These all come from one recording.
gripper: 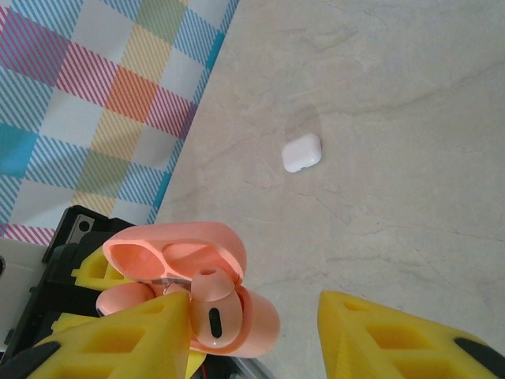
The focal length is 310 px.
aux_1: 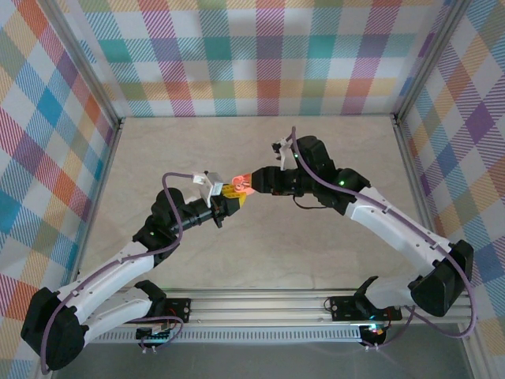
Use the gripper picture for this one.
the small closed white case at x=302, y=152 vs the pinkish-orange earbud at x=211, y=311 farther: The small closed white case.
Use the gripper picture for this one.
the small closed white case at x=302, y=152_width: 5.7 cm.
